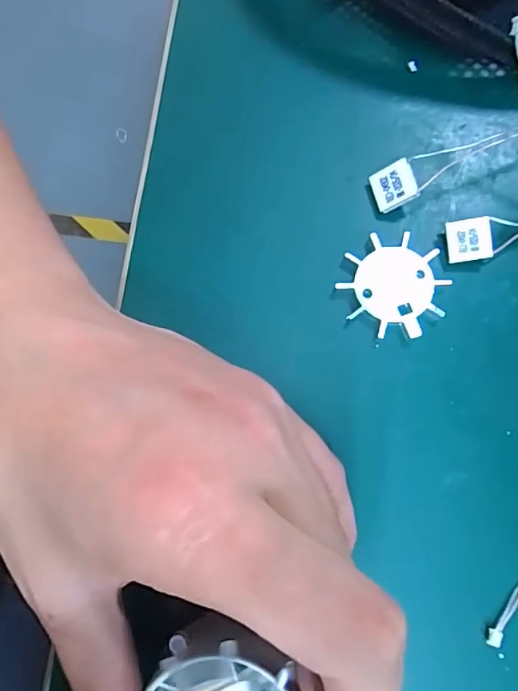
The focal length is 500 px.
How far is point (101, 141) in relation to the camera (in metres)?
0.49

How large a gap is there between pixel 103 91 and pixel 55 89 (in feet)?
0.14

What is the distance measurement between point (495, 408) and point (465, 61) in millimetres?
138

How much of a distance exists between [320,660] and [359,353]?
0.11 m

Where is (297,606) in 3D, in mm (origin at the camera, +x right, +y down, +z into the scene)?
(8, 51, 97)

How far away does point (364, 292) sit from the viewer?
18.7 centimetres

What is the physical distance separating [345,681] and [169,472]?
53 mm

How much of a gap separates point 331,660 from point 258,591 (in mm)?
19

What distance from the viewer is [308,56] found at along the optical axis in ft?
0.72

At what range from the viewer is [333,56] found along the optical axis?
212 mm

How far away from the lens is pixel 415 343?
187 millimetres

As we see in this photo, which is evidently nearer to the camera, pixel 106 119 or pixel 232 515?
pixel 232 515

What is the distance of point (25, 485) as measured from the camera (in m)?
0.12

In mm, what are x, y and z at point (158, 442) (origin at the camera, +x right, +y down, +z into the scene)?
(-22, 22, 112)

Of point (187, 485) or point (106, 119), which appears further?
point (106, 119)

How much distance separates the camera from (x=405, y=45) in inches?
7.87

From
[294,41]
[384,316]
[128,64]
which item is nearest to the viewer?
[384,316]

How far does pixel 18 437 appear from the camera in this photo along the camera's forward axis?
120 mm

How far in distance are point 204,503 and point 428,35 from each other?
195 mm

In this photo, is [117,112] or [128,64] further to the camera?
[117,112]

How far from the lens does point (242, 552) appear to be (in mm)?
100

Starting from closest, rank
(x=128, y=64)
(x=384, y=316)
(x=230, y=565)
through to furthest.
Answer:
(x=230, y=565)
(x=384, y=316)
(x=128, y=64)

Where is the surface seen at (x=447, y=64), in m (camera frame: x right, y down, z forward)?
(0.076, -0.114, 0.202)
